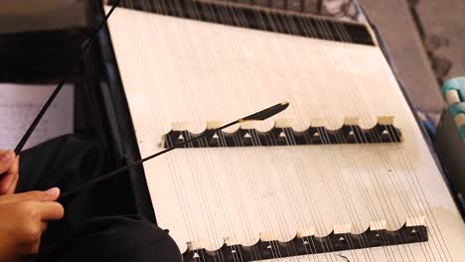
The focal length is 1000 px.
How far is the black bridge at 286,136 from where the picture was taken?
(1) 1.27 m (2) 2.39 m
(1) 1.27 m
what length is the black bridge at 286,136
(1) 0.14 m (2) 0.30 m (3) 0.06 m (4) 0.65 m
(2) 0.30 m
